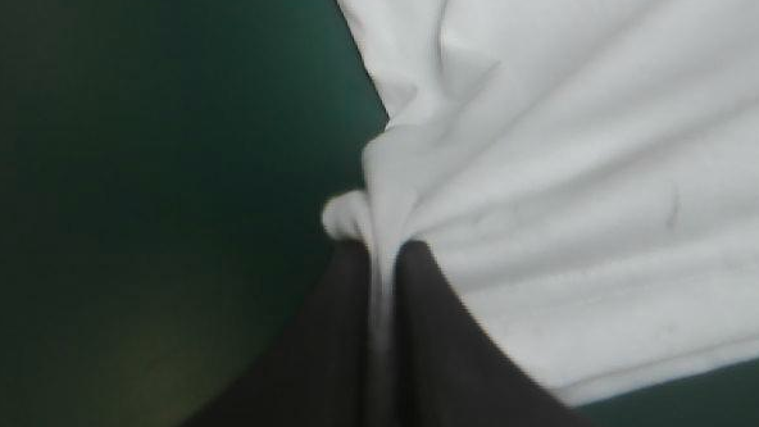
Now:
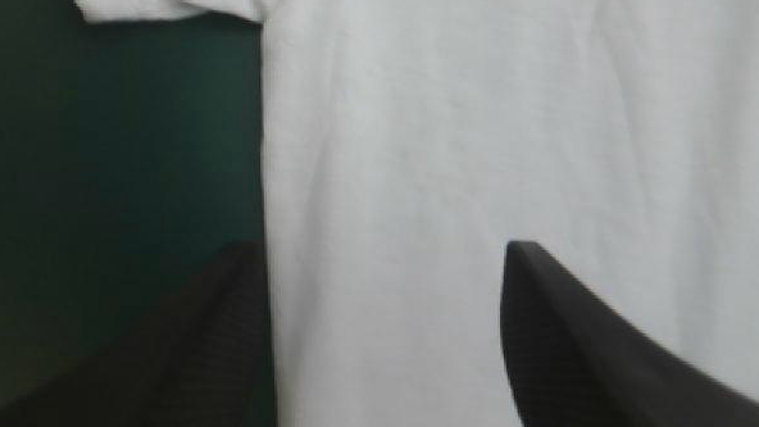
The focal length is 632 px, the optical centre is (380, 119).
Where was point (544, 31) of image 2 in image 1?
out of view
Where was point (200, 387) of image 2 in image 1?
on the gripper
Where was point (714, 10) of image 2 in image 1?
out of view
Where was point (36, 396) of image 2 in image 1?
on the gripper
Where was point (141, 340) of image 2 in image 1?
on the gripper
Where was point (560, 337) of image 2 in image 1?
on the gripper
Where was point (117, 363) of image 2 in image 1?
on the gripper
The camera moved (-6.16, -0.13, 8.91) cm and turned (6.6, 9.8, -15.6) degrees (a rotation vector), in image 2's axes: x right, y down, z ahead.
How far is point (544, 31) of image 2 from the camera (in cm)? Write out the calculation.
Match in image 1: out of view, so can't triangulate
Estimated depth ≈ 23.2 cm
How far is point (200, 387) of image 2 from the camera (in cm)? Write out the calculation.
Match in image 1: it moves with the camera, so can't triangulate
Estimated depth ≈ 8.4 cm
